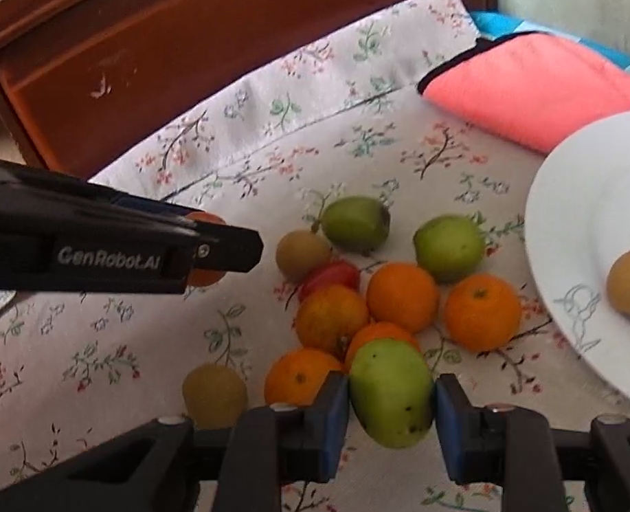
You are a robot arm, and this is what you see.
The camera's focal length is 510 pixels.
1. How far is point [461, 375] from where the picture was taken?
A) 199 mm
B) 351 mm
A)
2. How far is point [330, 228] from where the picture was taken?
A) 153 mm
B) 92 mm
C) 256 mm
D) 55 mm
C)
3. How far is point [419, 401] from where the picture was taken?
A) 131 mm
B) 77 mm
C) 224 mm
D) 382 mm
A)
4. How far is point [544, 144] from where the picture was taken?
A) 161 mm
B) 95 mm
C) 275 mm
C)
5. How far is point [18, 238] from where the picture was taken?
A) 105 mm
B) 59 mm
A)
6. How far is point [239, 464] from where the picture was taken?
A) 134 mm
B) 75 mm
B)
